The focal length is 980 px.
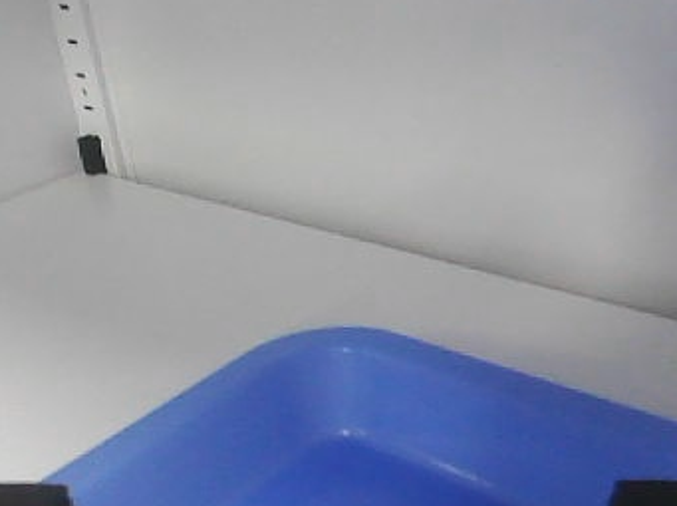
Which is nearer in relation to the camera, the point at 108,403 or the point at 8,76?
the point at 108,403

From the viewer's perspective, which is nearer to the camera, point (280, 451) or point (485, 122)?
point (280, 451)

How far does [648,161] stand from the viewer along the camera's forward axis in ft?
1.263

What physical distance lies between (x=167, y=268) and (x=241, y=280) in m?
0.049

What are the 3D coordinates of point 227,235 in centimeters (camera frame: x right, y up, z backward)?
(-6.1, 1.0, -54.1)

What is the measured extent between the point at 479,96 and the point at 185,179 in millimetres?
234

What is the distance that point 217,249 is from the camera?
20.79 inches

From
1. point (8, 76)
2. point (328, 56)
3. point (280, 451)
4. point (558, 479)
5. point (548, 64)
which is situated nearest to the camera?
point (558, 479)

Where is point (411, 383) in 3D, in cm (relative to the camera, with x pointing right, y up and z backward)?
(2.4, -4.4, -32.6)

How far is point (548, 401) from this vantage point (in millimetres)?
297

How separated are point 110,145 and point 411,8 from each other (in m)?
0.275

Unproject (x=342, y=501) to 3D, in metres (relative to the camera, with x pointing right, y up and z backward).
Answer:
(0.001, -0.082, -0.320)

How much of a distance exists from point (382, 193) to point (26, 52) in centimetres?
24.7

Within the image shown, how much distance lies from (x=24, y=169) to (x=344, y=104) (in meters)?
0.234

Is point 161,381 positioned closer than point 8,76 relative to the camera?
Yes

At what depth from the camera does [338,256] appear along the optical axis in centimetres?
49.4

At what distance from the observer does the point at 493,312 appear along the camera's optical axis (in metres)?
0.422

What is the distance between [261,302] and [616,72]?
19.2 centimetres

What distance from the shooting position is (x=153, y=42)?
56.7 cm

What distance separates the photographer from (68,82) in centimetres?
62.7

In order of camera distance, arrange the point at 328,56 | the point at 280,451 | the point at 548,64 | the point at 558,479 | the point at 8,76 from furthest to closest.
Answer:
the point at 8,76 > the point at 328,56 > the point at 548,64 > the point at 280,451 > the point at 558,479

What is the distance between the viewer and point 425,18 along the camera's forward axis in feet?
1.409

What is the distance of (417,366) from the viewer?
32.3 cm
